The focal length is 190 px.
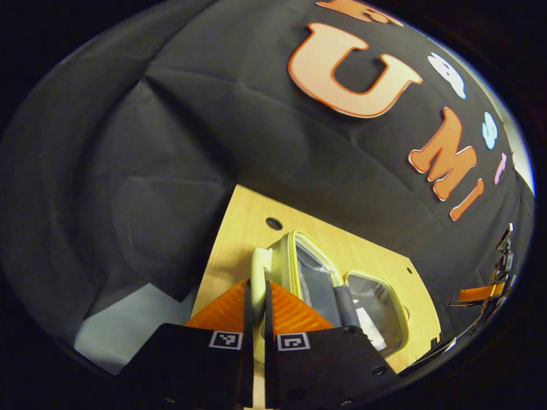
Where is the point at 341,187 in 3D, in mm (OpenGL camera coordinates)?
(233, 67, -590)

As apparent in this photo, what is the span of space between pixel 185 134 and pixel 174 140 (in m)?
0.041

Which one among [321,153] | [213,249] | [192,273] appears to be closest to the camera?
[213,249]

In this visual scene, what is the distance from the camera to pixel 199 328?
0.061 meters

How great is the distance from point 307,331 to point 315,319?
0.012 meters

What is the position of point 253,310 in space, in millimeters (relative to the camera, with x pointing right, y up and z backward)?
(-11, -77, -99)

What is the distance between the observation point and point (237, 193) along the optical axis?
2.014ft

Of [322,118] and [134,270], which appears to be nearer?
[322,118]

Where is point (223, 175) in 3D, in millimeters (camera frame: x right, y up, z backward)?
(-173, 117, -611)

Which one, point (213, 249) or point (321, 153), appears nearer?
point (213, 249)

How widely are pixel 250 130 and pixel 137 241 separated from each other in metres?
0.631

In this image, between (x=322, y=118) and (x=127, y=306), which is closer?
(x=322, y=118)

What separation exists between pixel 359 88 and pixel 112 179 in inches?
31.11

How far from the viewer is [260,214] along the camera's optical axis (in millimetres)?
574

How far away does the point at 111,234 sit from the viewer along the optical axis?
19.26 inches

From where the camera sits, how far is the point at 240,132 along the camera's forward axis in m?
0.485

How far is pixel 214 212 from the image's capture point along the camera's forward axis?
68.2cm

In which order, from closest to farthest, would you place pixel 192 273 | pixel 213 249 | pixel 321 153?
pixel 213 249, pixel 321 153, pixel 192 273

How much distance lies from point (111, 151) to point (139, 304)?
91.1cm

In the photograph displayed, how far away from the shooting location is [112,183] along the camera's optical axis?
0.415 metres

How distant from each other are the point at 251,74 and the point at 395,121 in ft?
1.348

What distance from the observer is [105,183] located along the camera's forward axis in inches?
15.68

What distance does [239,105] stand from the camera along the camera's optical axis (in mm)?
420
